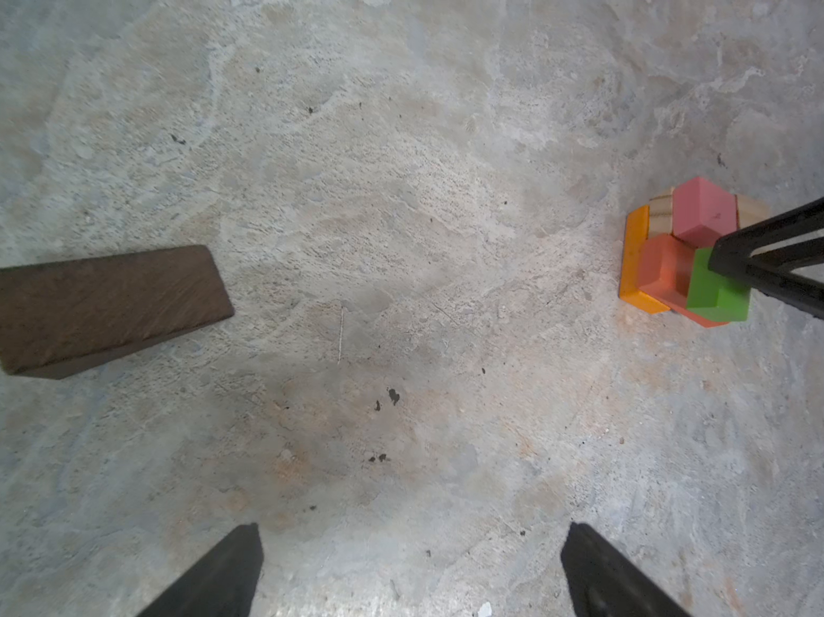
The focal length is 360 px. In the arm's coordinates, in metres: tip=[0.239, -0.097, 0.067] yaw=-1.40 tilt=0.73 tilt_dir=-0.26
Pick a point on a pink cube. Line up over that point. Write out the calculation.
Pink cube: pixel (704, 213)
Where the gripper would land: (357, 493)
Gap right in the image ≈ 0.177 m
Gap up in the image ≈ 0.131 m
Image right, in the arm's axes = (cos(yaw), sin(yaw)) = (cos(-1.40), sin(-1.40)) = (0.170, -0.985)
Image up, in the arm's axes = (-sin(yaw), cos(yaw)) = (0.985, 0.170)
Move = gap right * image right + gap up * image up = 0.177 * (0.170, -0.985) + 0.131 * (0.985, 0.170) = (0.159, -0.152) m
Goal = tip + move = (0.239, -0.097) + (0.159, -0.152) = (0.398, -0.249) m
Length of the move = sqrt(0.159^2 + (-0.152)^2) = 0.220 m
Lined up already (within 0.02 m)? 0.220 >= 0.02, so no
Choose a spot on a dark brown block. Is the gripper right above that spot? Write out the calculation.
Dark brown block: pixel (71, 314)
Where the gripper would land: (357, 493)
Gap right in the image ≈ -0.097 m
Gap up in the image ≈ 0.062 m
Image right, in the arm's axes = (cos(yaw), sin(yaw)) = (cos(-1.40), sin(-1.40)) = (0.170, -0.985)
Image up, in the arm's axes = (-sin(yaw), cos(yaw)) = (0.985, 0.170)
Move = gap right * image right + gap up * image up = -0.097 * (0.170, -0.985) + 0.062 * (0.985, 0.170) = (0.045, 0.106) m
Goal = tip + move = (0.239, -0.097) + (0.045, 0.106) = (0.284, 0.009) m
Length of the move = sqrt(0.045^2 + 0.106^2) = 0.115 m
Lined up (within 0.02 m)? 0.115 >= 0.02, so no
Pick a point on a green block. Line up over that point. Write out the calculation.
Green block: pixel (718, 296)
Where the gripper would land: (357, 493)
Gap right in the image ≈ 0.170 m
Gap up in the image ≈ 0.084 m
Image right, in the arm's axes = (cos(yaw), sin(yaw)) = (cos(-1.40), sin(-1.40)) = (0.170, -0.985)
Image up, in the arm's axes = (-sin(yaw), cos(yaw)) = (0.985, 0.170)
Move = gap right * image right + gap up * image up = 0.170 * (0.170, -0.985) + 0.084 * (0.985, 0.170) = (0.112, -0.153) m
Goal = tip + move = (0.239, -0.097) + (0.112, -0.153) = (0.351, -0.250) m
Length of the move = sqrt(0.112^2 + (-0.153)^2) = 0.190 m
Lined up already (within 0.02 m)? 0.190 >= 0.02, so no
